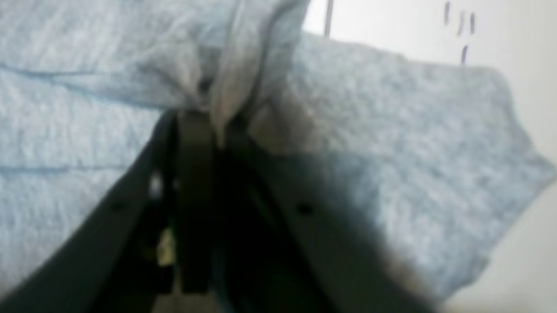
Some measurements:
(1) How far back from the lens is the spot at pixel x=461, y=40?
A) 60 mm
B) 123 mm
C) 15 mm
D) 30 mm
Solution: B
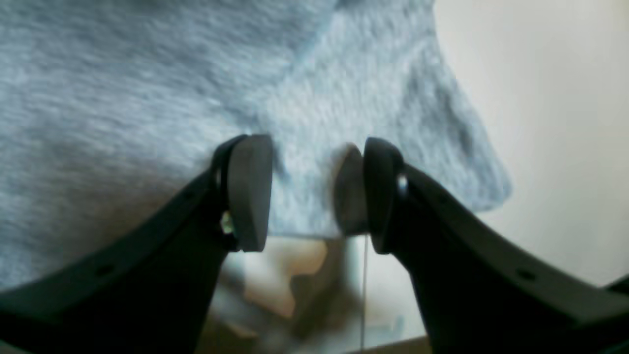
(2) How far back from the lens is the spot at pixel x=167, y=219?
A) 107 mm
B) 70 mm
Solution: B
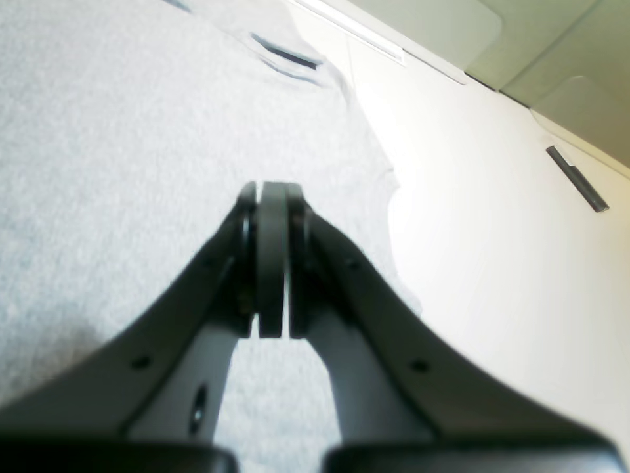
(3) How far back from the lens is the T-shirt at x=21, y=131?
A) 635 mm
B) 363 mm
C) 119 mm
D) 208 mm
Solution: D
